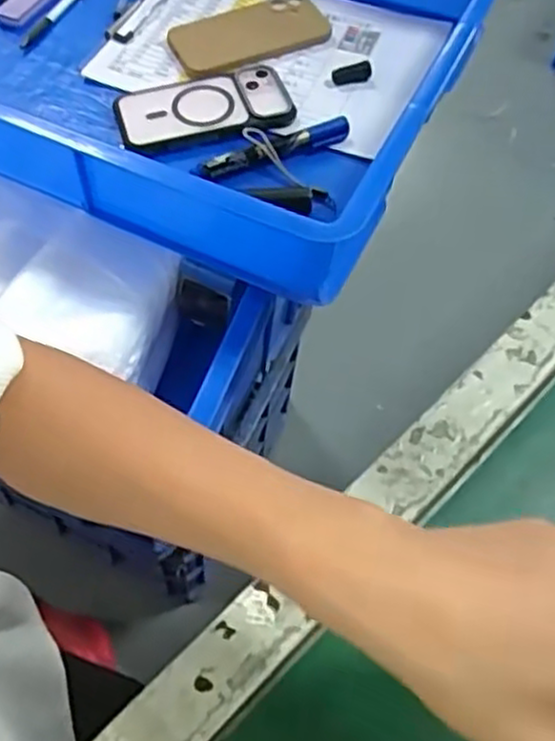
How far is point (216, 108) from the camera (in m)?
0.648
